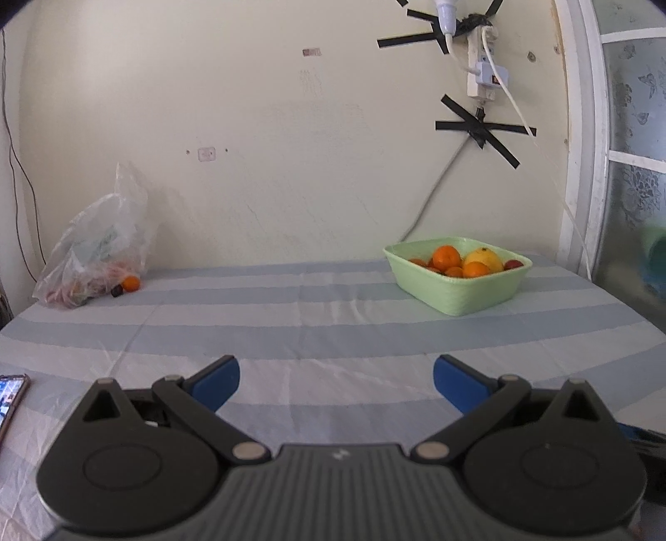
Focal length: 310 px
Subtracting the depth of the point at x=348, y=406 from that of the point at x=319, y=286 gives 9 inches.
Subtracting the depth of the point at x=604, y=298 from that of the point at x=232, y=205 gives 7 inches.
The Euclidean distance from the point at x=232, y=205 to the point at x=348, y=406 measures 17 inches.
